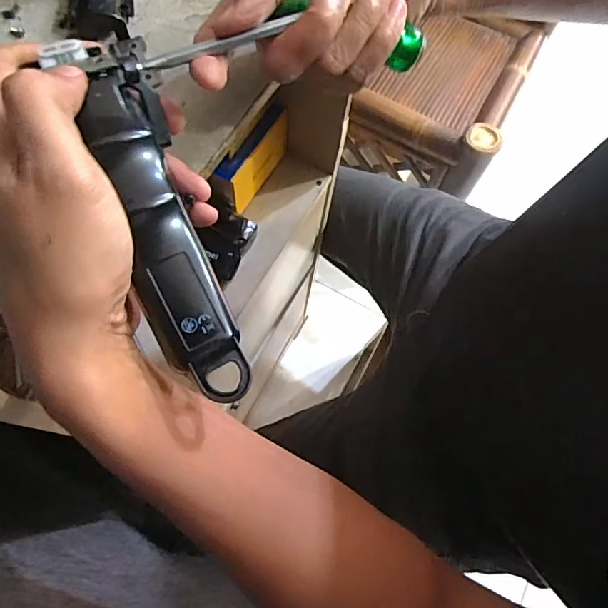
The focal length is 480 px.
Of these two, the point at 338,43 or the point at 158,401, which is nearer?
the point at 158,401

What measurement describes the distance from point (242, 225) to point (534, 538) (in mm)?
443

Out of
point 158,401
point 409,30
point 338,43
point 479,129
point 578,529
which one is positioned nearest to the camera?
point 158,401

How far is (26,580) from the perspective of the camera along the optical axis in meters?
0.32

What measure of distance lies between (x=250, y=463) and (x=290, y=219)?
374mm

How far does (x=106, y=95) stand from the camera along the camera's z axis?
20.6 centimetres

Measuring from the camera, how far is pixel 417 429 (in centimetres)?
55.4

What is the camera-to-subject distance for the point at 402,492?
0.54 meters

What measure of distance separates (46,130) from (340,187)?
588mm

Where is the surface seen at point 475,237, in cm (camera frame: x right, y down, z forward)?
(20.6, -7.9, 57.3)

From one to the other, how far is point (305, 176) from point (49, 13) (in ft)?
1.07

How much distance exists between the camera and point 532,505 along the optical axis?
0.49 meters

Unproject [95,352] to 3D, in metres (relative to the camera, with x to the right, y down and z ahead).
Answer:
(-0.085, 0.020, 0.194)

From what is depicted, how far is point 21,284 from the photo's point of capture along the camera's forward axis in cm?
17.8

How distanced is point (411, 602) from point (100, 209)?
0.25m

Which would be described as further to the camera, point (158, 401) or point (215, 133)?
point (215, 133)

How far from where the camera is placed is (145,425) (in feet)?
0.68

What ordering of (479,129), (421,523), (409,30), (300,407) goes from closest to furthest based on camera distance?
(409,30) → (421,523) → (479,129) → (300,407)

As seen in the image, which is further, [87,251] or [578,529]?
[578,529]

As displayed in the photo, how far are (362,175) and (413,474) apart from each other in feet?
1.44

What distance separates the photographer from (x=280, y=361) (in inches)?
43.46

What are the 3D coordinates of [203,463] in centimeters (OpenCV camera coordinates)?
(-4.6, 7.3, 22.0)

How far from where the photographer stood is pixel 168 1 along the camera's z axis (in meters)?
0.31
